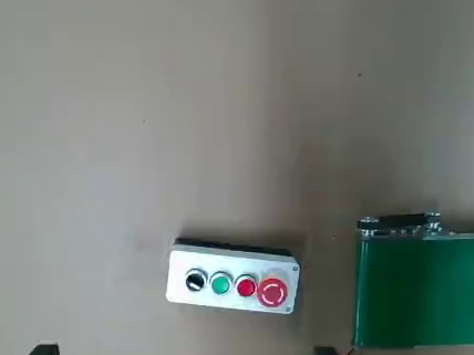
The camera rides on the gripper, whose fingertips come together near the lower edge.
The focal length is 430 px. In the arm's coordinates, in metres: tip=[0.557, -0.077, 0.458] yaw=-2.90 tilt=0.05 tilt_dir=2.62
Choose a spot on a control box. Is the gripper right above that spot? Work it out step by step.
Control box: at (248, 279)
Going straight down, the gripper lands at: (200, 197)
Error right in the image ≈ 0.062 m
Error up in the image ≈ -0.098 m
Image right, in the arm's axes = (cos(yaw), sin(yaw)) = (cos(-2.90), sin(-2.90)) = (-0.971, -0.239)
Image up, in the arm's axes = (-sin(yaw), cos(yaw)) = (0.239, -0.971)
Move = error right × image right + error up × image up = 0.062 × (-0.971, -0.239) + (-0.098) × (0.239, -0.971) = (-0.084, 0.080) m
New position = tip + move = (0.557, -0.077) + (-0.084, 0.080) = (0.473, 0.003) m
Length of the move = √((-0.084)² + 0.080²) = 0.116 m
Lined up (within 0.02 m)? 0.116 ≥ 0.02, so no
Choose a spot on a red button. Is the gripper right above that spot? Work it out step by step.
Red button: at (272, 291)
Going straight down, the gripper lands at: (200, 197)
Error right in the image ≈ 0.092 m
Error up in the image ≈ -0.110 m
Image right, in the arm's axes = (cos(yaw), sin(yaw)) = (cos(-2.90), sin(-2.90)) = (-0.971, -0.239)
Image up, in the arm's axes = (-sin(yaw), cos(yaw)) = (0.239, -0.971)
Move = error right × image right + error up × image up = 0.092 × (-0.971, -0.239) + (-0.110) × (0.239, -0.971) = (-0.116, 0.085) m
New position = tip + move = (0.557, -0.077) + (-0.116, 0.085) = (0.441, 0.008) m
Length of the move = √((-0.116)² + 0.085²) = 0.144 m
Lined up (within 0.02 m)? 0.144 ≥ 0.02, so no
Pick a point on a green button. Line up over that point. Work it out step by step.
Green button: at (222, 282)
Going straight down, the gripper lands at: (200, 197)
Error right in the image ≈ 0.028 m
Error up in the image ≈ -0.102 m
Image right, in the arm's axes = (cos(yaw), sin(yaw)) = (cos(-2.90), sin(-2.90)) = (-0.971, -0.239)
Image up, in the arm's axes = (-sin(yaw), cos(yaw)) = (0.239, -0.971)
Move = error right × image right + error up × image up = 0.028 × (-0.971, -0.239) + (-0.102) × (0.239, -0.971) = (-0.052, 0.092) m
New position = tip + move = (0.557, -0.077) + (-0.052, 0.092) = (0.505, 0.015) m
Length of the move = √((-0.052)² + 0.092²) = 0.106 m
Lined up already (within 0.02 m)? 0.106 ≥ 0.02, so no
